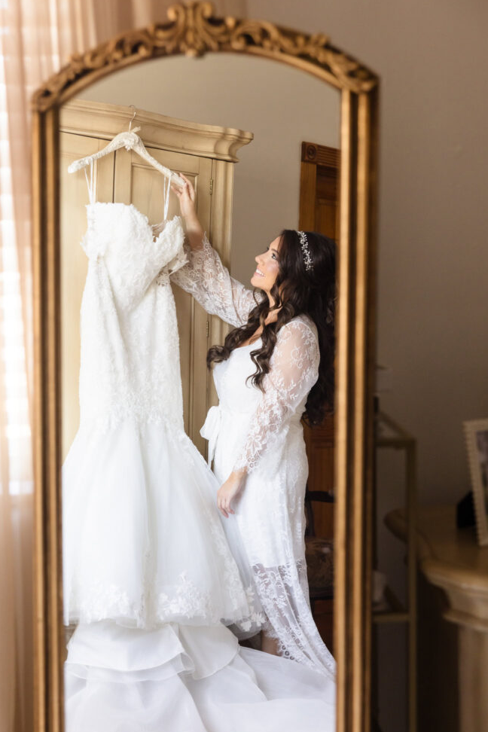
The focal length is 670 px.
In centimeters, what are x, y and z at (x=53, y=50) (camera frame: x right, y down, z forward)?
(-44, -72, 153)

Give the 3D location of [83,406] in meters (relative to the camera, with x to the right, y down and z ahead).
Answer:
(-0.33, 0.08, 1.37)

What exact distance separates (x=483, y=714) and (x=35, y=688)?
967 millimetres

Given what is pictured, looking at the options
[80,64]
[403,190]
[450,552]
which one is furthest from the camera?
[403,190]

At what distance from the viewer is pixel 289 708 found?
1.39 m

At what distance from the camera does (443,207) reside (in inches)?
75.9

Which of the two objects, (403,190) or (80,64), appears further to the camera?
(403,190)

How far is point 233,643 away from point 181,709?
171 millimetres

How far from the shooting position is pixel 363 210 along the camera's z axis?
127cm

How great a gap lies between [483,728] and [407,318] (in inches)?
40.7

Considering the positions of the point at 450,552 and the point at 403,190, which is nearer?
the point at 450,552

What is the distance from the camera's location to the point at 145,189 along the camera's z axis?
54.1 inches

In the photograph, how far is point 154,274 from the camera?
4.57 feet

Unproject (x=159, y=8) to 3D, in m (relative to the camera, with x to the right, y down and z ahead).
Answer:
(-0.20, -0.85, 1.60)

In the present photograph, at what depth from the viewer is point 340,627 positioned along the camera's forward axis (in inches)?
51.6

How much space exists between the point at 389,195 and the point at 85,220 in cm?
92

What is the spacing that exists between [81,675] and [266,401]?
0.69 meters

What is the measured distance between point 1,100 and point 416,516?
1381mm

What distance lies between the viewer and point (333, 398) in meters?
1.34

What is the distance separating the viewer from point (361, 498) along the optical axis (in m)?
1.29

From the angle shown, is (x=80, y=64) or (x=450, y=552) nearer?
(x=80, y=64)

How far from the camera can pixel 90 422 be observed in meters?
1.38

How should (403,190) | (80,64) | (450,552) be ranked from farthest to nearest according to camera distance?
1. (403,190)
2. (450,552)
3. (80,64)
